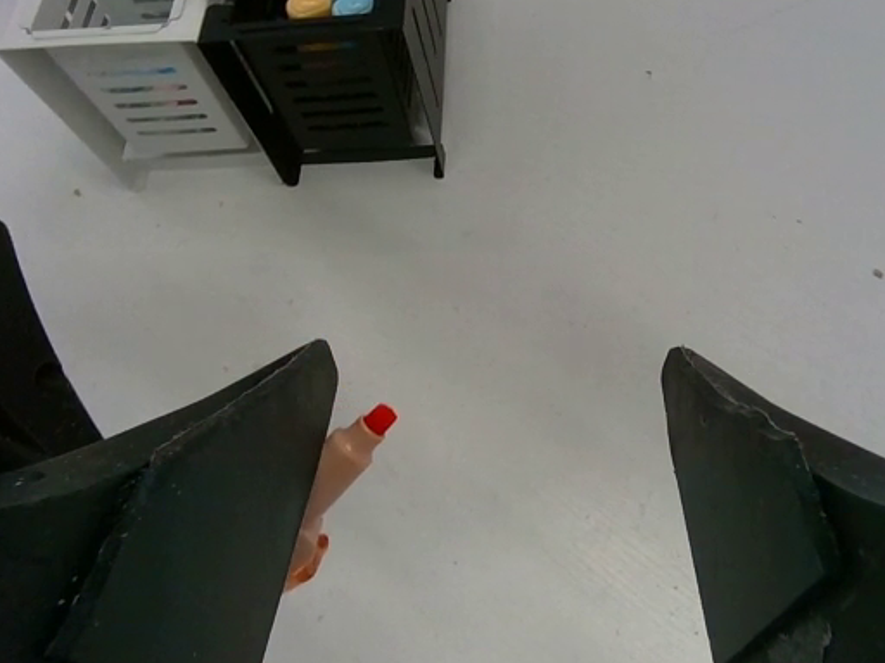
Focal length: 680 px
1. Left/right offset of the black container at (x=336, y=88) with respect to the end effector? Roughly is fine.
My estimate is 10 cm left.
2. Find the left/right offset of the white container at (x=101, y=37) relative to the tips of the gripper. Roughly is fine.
22 cm left.
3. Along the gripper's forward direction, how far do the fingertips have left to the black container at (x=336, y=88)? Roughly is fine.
Approx. 25 cm.
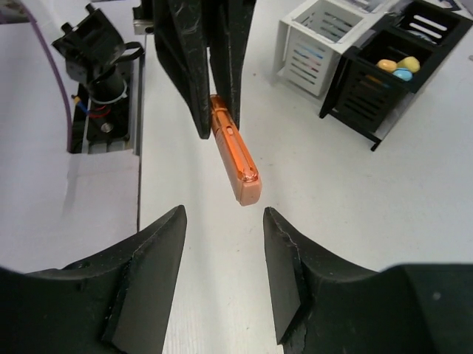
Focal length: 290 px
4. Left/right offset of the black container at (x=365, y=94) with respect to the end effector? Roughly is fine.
My estimate is 19 cm right.
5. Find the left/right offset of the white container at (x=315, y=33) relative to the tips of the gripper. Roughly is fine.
12 cm right.
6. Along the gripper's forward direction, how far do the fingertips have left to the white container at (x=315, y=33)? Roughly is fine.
Approx. 34 cm.
